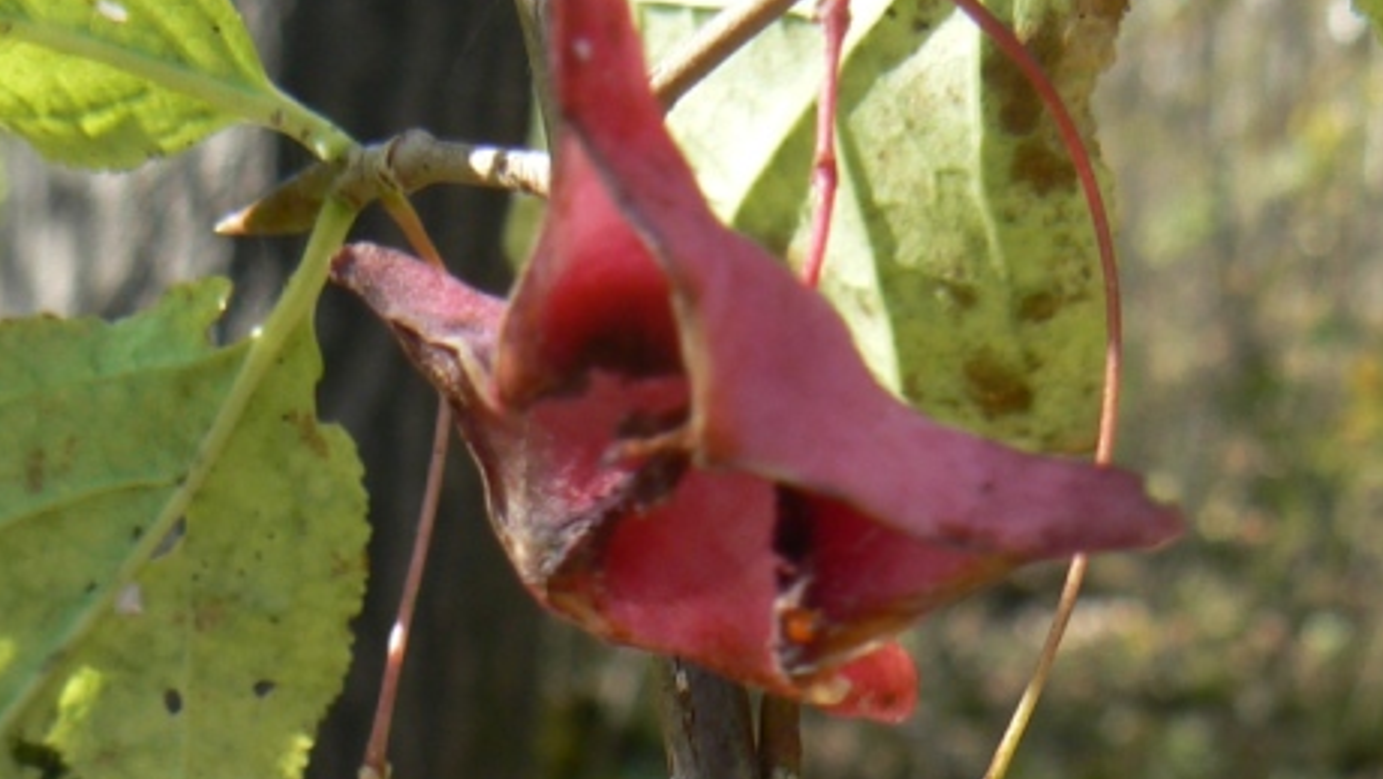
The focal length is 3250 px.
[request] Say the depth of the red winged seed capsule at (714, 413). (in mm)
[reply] 69 millimeters
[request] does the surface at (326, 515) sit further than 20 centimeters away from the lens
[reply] No
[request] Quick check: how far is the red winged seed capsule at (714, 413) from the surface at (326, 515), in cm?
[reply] 3.6 centimeters
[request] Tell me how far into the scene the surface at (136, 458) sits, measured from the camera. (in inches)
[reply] 4.1 inches
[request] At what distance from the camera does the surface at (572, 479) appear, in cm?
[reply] 7.5 centimeters
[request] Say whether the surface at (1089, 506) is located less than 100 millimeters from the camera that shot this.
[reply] Yes
